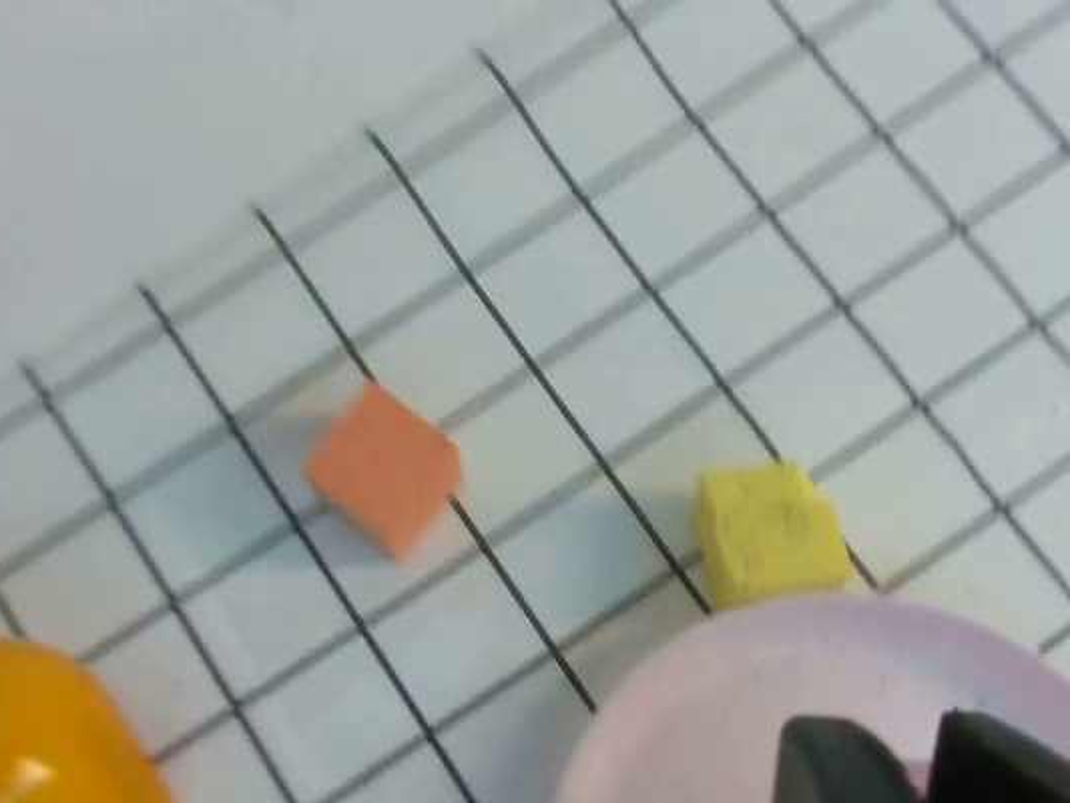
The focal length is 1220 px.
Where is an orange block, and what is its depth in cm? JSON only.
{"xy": [384, 466], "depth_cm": 39.8}
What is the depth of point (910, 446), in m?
0.429
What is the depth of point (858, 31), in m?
0.471
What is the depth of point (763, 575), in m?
0.377
